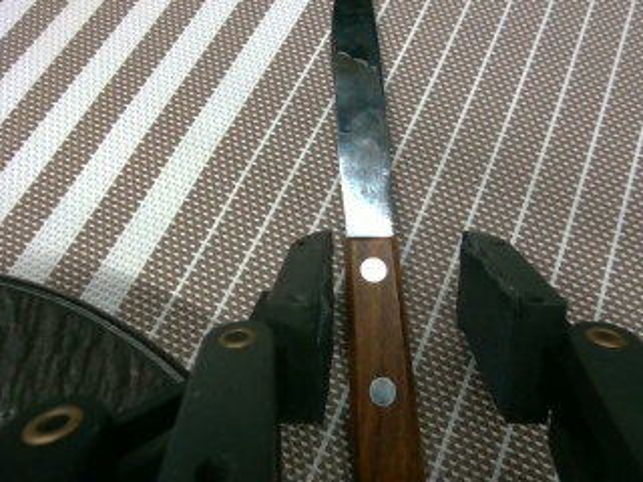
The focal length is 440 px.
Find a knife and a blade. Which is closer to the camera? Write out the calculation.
Knife: at (386, 434), depth: about 8.2 cm
Blade: at (356, 65), depth: about 12.4 cm
Depths: 8.2 < 12.4
Answer: knife
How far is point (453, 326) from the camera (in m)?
0.110
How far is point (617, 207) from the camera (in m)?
0.121
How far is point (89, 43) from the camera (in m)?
0.147
